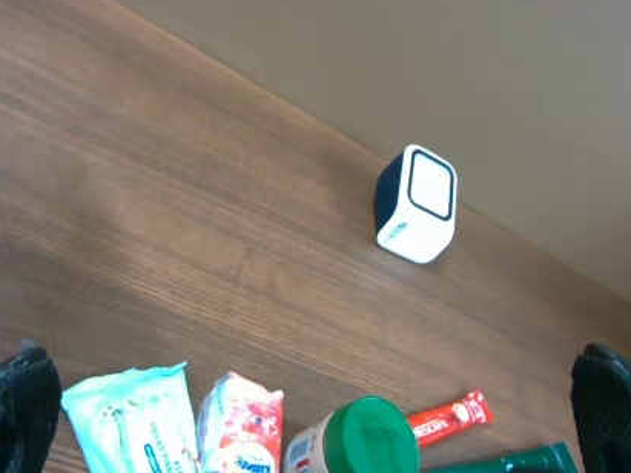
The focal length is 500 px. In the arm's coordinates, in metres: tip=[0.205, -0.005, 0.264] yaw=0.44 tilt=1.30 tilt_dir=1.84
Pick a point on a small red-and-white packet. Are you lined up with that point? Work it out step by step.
Small red-and-white packet: at (447, 420)
Spot straight below the gripper: below the image
Error right in the image ≈ 0.318 m
Error up in the image ≈ 0.147 m
Image right, in the arm's axes = (cos(yaw), sin(yaw)) = (cos(0.44), sin(0.44)) = (0.905, 0.426)
Image up, in the arm's axes = (-sin(yaw), cos(yaw)) = (-0.426, 0.905)
Move = error right × image right + error up × image up = 0.318 × (0.905, 0.426) + 0.147 × (-0.426, 0.905) = (0.225, 0.269) m
Target = tip + move = (0.205, -0.005) + (0.225, 0.269) = (0.430, 0.264) m
Length of the move = √(0.225² + 0.269²) = 0.351 m
Lined up (within 0.02 m)? 0.351 ≥ 0.02, so no
